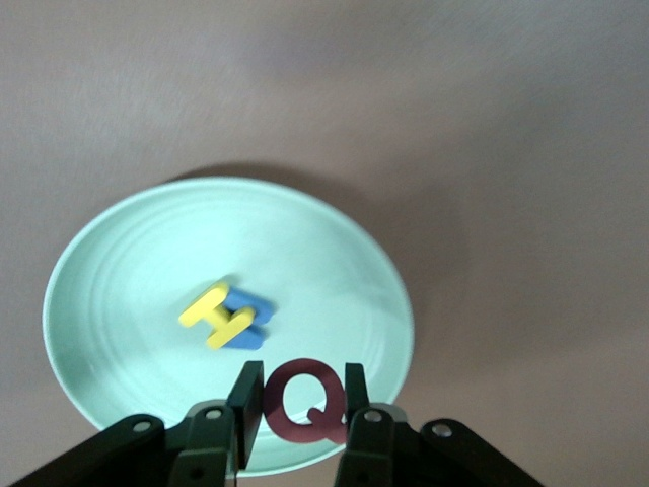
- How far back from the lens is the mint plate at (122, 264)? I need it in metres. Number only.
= 0.212
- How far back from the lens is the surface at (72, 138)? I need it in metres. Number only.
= 0.193
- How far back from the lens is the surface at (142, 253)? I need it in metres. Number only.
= 0.211
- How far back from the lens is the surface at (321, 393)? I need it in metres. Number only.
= 0.255
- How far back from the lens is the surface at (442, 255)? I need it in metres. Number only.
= 0.232
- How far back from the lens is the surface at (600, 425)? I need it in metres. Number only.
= 0.299
